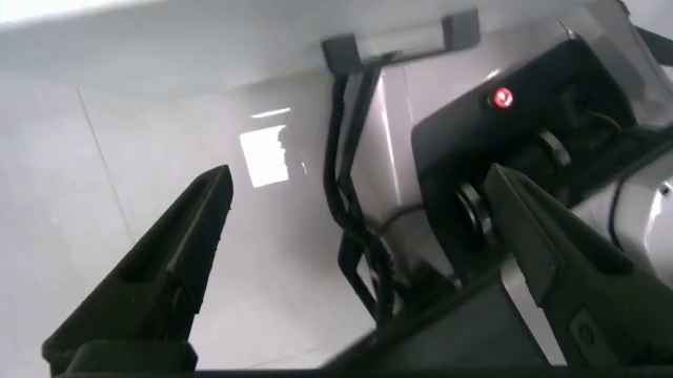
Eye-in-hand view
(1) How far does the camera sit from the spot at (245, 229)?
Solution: Approx. 65.2 cm.
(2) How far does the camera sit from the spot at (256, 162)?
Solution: Approx. 62.5 cm.
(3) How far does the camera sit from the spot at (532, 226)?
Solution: Approx. 9.8 cm.
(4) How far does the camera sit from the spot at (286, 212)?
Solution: Approx. 65.0 cm.
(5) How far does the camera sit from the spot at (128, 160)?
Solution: Approx. 60.7 cm.
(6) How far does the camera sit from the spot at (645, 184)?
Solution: Approx. 21.9 cm.
